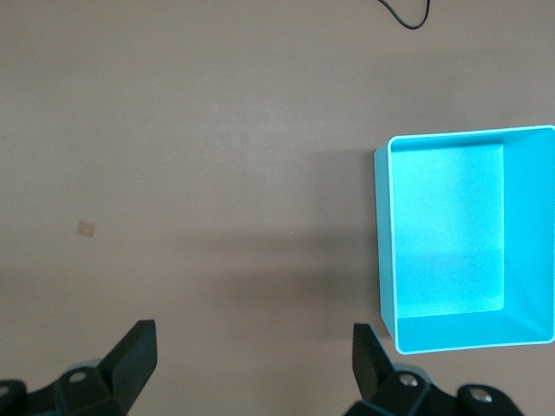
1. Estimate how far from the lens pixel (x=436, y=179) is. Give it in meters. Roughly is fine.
0.57 m.
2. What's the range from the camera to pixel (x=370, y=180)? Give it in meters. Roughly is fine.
0.57 m.
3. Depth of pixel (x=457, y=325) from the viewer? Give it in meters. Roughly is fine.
0.55 m.
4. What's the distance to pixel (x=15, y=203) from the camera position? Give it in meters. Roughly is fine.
0.57 m.
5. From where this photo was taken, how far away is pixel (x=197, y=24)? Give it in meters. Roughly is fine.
0.54 m.
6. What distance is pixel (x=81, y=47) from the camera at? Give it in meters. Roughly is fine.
0.54 m.
